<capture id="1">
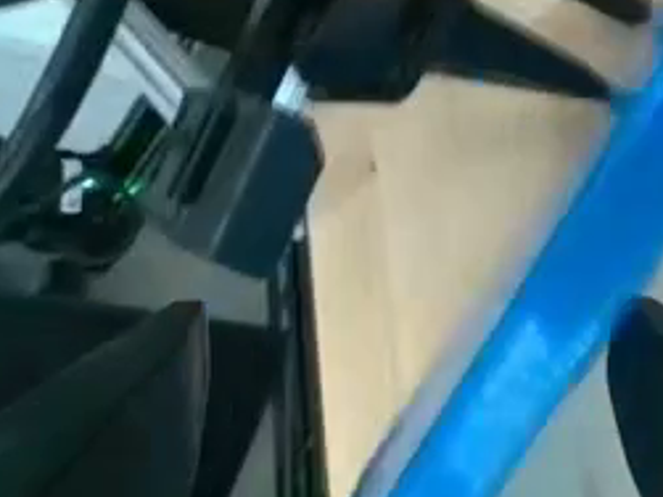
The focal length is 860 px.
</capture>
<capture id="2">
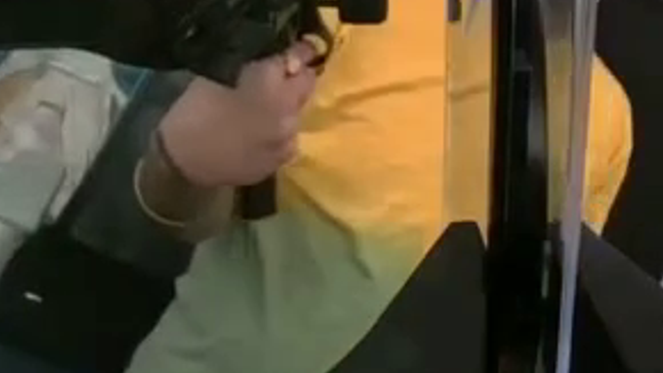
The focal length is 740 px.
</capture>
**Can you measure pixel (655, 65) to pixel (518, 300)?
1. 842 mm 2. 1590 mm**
2.

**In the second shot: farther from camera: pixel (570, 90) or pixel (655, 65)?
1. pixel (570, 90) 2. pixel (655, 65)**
2.

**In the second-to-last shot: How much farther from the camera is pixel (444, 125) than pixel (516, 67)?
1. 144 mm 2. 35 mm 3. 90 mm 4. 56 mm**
3.

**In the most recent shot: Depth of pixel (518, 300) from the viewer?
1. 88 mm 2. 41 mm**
1.

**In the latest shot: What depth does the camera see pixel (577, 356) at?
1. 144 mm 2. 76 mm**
2.

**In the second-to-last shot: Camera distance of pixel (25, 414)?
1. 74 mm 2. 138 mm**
1.

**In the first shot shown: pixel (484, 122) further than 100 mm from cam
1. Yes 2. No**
1.

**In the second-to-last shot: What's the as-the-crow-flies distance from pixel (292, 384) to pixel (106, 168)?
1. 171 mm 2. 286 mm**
2.

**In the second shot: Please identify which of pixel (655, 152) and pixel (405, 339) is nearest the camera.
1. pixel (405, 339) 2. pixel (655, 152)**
1.

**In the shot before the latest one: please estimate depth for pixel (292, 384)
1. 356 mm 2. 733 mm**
1.

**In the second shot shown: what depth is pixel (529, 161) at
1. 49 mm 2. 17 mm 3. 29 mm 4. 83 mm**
4.

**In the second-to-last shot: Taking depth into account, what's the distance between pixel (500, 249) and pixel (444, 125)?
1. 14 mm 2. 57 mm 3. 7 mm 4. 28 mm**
2.

